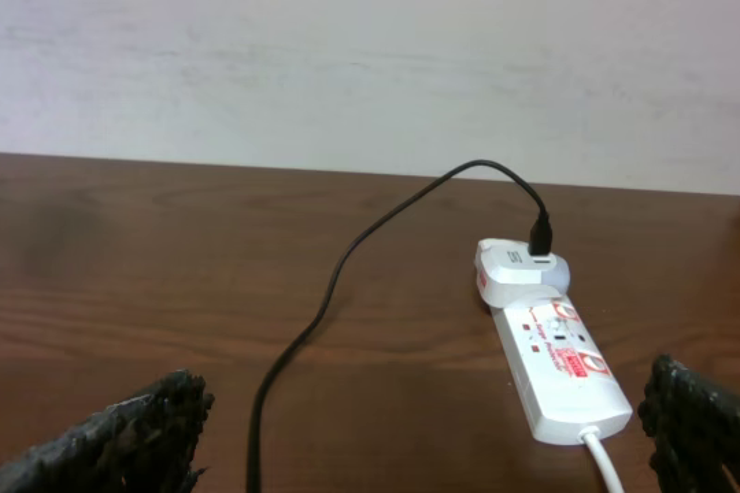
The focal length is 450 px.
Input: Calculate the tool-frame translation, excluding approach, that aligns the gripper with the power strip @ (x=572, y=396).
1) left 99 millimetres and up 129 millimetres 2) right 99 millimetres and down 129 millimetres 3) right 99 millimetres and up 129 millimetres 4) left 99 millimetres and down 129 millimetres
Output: 2) right 99 millimetres and down 129 millimetres
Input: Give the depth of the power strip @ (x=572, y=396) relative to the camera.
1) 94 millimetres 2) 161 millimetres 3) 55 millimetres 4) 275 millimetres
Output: 4) 275 millimetres
